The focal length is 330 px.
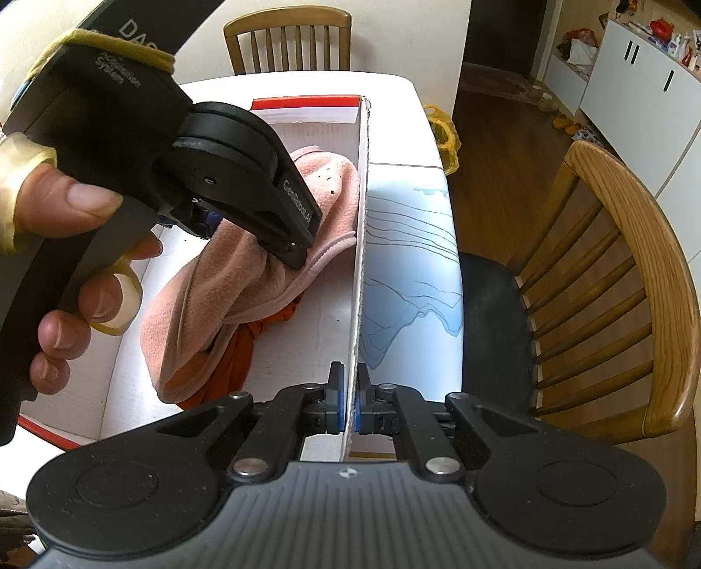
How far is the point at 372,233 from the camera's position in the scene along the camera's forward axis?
283 mm

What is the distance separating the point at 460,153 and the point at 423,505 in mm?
1738

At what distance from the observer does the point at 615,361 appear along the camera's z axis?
868mm

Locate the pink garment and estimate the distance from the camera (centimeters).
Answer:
(210, 306), 16.4 centimeters

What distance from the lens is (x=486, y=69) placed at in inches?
85.26

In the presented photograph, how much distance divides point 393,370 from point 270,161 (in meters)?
0.163

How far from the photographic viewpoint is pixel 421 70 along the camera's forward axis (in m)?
1.036

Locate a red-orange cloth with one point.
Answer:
(236, 355)

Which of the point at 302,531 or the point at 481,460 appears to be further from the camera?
the point at 481,460

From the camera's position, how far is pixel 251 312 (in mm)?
193

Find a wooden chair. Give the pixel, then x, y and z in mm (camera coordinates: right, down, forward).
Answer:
[614, 280], at (398, -15, 369)

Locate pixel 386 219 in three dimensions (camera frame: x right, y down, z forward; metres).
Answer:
(0.035, -0.064, 0.291)

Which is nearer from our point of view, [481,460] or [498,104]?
[481,460]

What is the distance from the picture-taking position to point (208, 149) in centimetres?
8.8

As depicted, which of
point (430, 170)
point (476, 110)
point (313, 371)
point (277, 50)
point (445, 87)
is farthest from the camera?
point (476, 110)

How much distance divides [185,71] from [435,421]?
4.922 feet

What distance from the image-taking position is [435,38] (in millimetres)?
906

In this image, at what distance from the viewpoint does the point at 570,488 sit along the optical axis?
41mm

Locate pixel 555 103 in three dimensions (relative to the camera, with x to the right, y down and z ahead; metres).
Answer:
(1.597, -1.443, 1.833)

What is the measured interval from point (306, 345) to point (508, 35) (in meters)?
3.027
